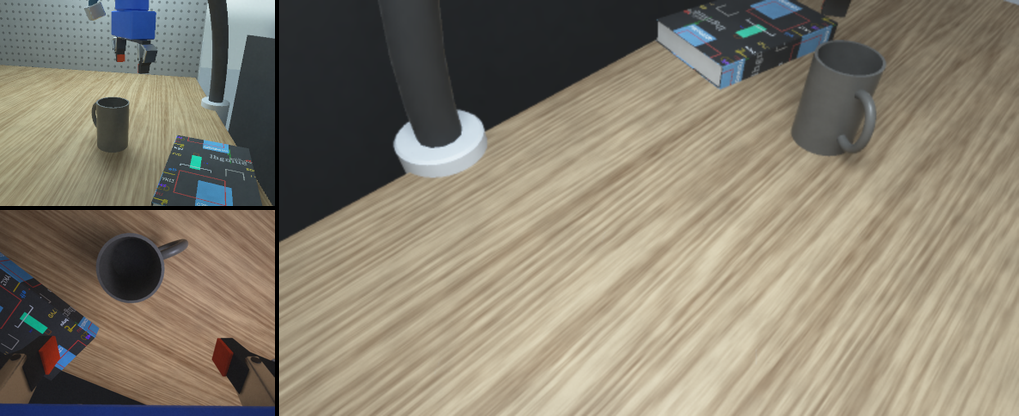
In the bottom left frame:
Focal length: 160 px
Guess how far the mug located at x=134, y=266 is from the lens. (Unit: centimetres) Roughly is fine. 24 cm
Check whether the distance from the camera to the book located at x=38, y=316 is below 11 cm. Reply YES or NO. NO
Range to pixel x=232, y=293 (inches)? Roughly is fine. 10 in
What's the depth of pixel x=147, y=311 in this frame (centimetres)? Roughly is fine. 28 cm
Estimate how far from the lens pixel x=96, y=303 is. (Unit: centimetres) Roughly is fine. 27 cm
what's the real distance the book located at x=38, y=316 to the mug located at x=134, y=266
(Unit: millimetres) 171 mm
